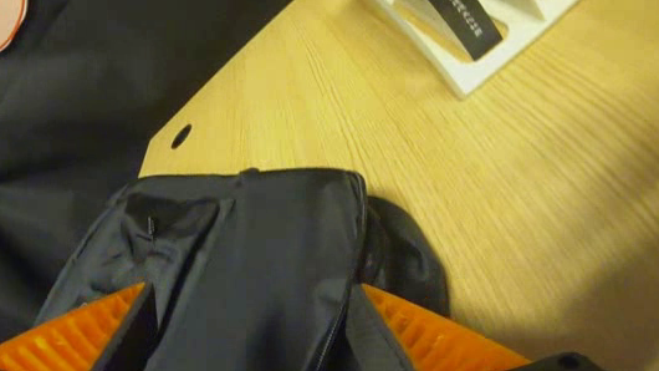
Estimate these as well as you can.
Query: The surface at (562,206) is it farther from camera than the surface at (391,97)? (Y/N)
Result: N
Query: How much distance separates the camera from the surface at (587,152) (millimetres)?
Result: 194mm
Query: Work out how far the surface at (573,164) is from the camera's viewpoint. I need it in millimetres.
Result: 198mm
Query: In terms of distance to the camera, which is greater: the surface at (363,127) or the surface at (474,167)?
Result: the surface at (363,127)
